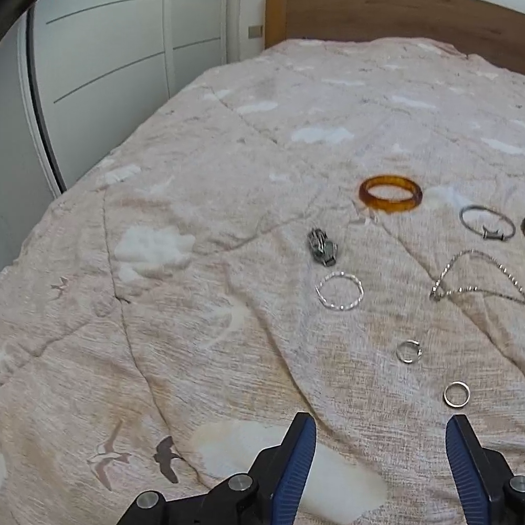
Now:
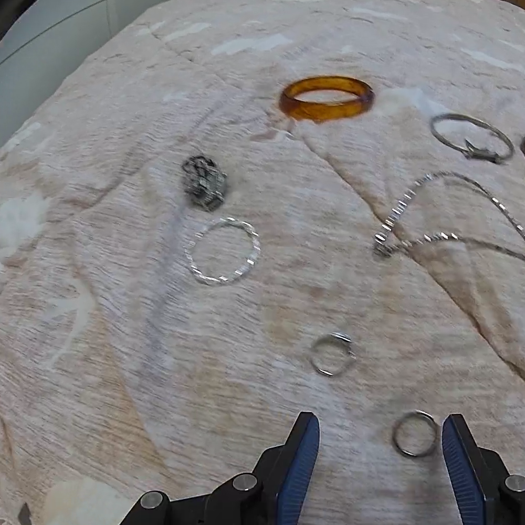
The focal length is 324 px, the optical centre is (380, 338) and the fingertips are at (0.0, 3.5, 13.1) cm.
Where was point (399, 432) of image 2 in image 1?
[447, 394]
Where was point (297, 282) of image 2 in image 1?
[388, 311]
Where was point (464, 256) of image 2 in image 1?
[481, 300]
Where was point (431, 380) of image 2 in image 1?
[464, 366]
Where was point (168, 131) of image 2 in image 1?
[288, 207]
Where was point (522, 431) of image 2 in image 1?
[517, 394]
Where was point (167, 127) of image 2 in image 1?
[286, 204]
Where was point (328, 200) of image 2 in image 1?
[403, 266]
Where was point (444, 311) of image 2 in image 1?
[470, 330]
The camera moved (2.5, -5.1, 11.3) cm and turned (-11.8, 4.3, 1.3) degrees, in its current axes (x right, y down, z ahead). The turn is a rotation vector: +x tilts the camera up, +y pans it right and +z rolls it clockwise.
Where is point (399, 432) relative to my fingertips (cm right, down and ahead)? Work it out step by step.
Match in image 1: (447, 394)
Lens distortion: small
Without the rotation = (447, 394) rotated by (11.8, -4.3, -1.3) degrees = (422, 325)
Disparity in y = 325 - 432 = -107 px
Pixels from centre = 325 - 338 = -13 px
Depth = (focal length × move down - pixels from centre × move ahead) / disparity = (324 × (-5.1) - (-13) × 11.3) / (-107) = (-1652.4 - (-146.9)) / (-107) = -1505.5 / (-107) = 14.1 cm
Right of the camera = (x - centre x) × depth / focal length = (399 - 380) × 14.1 / 324 = 0.8 cm
Down from the camera = (y - centre y) × depth / focal length = (432 - 338) × 14.1 / 324 = 4.1 cm
Offset = (right, down, depth) - fingertips = (0.8, 4.1, 14.1) - (0.0, 3.5, 13.1) = (0.8, 0.6, 1.0) cm
Is that point where the fingertips would close? maybe
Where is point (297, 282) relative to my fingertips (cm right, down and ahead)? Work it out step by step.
Match in image 1: (388, 311)
Lens distortion: small
Without the rotation = (388, 311) rotated by (11.8, -4.3, -1.3) degrees = (362, 242)
Disparity in x = 362 - 297 = 65 px
Pixels from centre = 362 - 380 = -18 px
Depth = (focal length × move right - pixels from centre × move ahead) / disparity = (324 × 2.5 - (-18) × 11.3) / 65 = (810 - (-203.4)) / 65 = 1013.4 / 65 = 15.6 cm
Right of the camera ≈ -4.1 cm
Down from the camera ≈ -2.8 cm
Offset = (right, down, depth) - fingertips = (-4.1, -2.8, 15.6) - (0.0, 3.5, 13.1) = (-4.1, -6.3, 2.5) cm
Is that point where the fingertips would close? no
